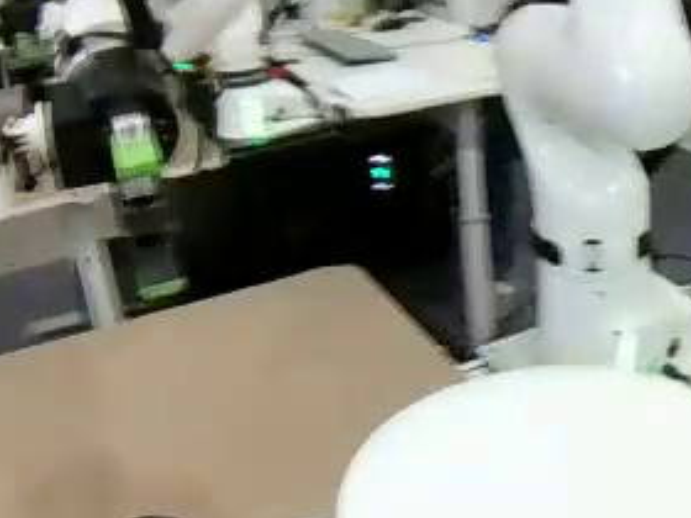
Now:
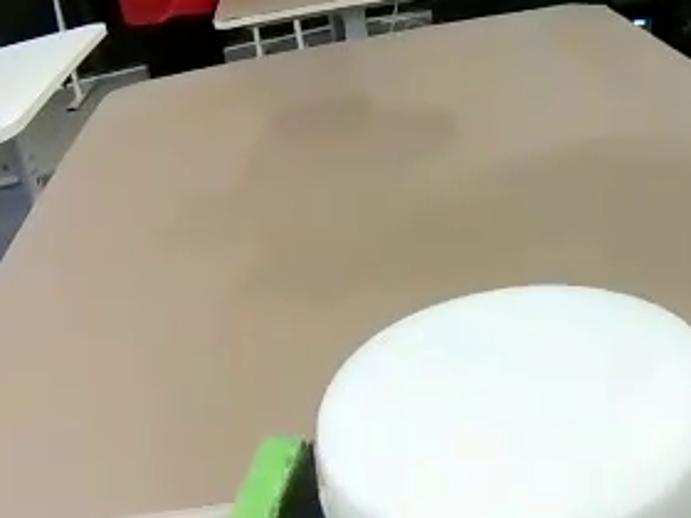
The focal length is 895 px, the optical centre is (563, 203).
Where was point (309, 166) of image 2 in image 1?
out of view
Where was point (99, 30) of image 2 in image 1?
out of view
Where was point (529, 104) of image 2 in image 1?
[301, 493]
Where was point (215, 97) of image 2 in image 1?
out of view
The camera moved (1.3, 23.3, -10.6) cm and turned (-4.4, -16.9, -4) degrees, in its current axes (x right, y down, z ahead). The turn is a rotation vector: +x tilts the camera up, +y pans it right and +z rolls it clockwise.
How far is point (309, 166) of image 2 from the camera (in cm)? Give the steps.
Match in image 1: out of view, so can't triangulate
Estimated depth ≈ 65.8 cm
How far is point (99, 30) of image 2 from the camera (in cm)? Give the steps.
Match in image 1: out of view, so can't triangulate
Estimated depth ≈ 129.3 cm
